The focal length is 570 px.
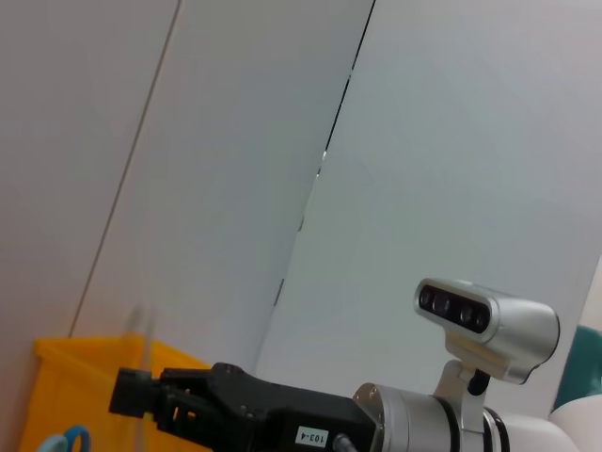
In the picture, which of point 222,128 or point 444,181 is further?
point 444,181

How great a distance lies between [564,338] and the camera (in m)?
0.736

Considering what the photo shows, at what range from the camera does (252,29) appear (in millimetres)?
618

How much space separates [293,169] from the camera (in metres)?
0.811

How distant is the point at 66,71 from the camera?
42.6 cm

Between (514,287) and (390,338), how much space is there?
180mm

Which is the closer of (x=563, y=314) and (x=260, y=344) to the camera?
(x=563, y=314)

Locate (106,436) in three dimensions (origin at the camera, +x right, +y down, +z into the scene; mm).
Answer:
(-144, 160, 443)

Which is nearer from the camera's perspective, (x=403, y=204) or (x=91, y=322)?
(x=91, y=322)

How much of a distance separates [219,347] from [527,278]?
1.374 feet

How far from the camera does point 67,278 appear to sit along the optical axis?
0.488 metres

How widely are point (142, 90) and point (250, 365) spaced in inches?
19.84

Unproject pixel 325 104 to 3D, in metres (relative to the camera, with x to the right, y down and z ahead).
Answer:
(0.046, -0.183, 0.842)

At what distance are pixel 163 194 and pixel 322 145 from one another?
0.363 metres

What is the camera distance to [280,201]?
80.5 cm

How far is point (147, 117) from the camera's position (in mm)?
514

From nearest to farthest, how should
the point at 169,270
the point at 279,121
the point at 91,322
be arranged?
the point at 91,322 < the point at 169,270 < the point at 279,121

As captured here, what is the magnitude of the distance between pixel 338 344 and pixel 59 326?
17.58 inches

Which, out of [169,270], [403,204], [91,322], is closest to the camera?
[91,322]

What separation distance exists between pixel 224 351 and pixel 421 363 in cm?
27.3

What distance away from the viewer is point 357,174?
863mm

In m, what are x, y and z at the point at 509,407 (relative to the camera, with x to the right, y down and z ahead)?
(0.278, 0.232, 0.750)

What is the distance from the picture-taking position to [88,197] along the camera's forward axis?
481 mm
